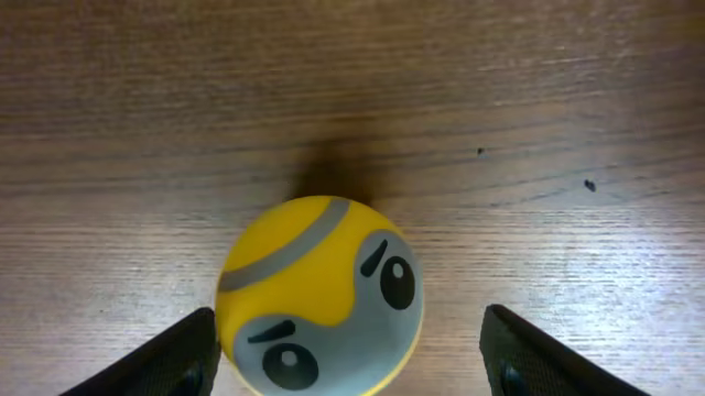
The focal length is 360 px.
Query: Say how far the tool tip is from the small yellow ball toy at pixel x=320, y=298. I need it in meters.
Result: 0.015 meters
